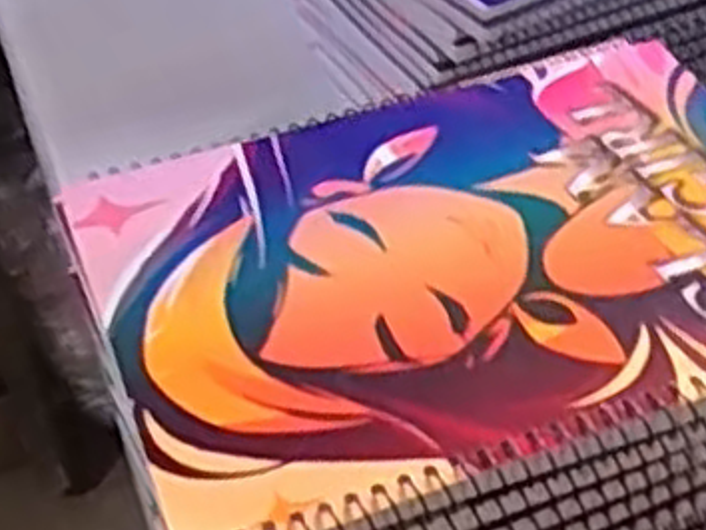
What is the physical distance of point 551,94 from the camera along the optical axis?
16.01 inches

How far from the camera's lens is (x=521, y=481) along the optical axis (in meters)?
0.304

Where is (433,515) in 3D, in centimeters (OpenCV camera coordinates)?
(1.9, 5.8, 30.1)

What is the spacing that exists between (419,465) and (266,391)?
4.5 cm

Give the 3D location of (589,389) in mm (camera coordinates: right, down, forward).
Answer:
(58, 31, 313)

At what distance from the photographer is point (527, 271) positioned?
1.130 ft

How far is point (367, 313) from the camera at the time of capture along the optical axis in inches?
13.32

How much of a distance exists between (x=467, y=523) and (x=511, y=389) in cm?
3.4

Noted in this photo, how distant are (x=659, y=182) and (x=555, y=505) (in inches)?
4.15

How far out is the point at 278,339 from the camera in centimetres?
33.2

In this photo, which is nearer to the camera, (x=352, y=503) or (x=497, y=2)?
(x=352, y=503)

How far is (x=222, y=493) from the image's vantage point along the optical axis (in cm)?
29.7

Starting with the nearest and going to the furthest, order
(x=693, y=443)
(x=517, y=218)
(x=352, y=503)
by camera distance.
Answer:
(x=352, y=503), (x=693, y=443), (x=517, y=218)

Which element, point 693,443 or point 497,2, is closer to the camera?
point 693,443

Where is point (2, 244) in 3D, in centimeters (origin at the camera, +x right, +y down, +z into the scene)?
(-36.0, -2.2, 138.7)

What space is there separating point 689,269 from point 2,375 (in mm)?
1260

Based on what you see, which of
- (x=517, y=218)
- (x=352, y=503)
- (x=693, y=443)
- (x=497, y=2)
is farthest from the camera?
(x=497, y=2)

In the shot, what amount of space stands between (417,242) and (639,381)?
7.7 centimetres

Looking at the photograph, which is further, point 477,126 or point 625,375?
point 477,126

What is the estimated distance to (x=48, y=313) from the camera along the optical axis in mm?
1427

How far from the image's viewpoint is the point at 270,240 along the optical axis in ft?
1.193

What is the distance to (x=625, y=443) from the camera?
309 millimetres

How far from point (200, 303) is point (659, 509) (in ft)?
0.441
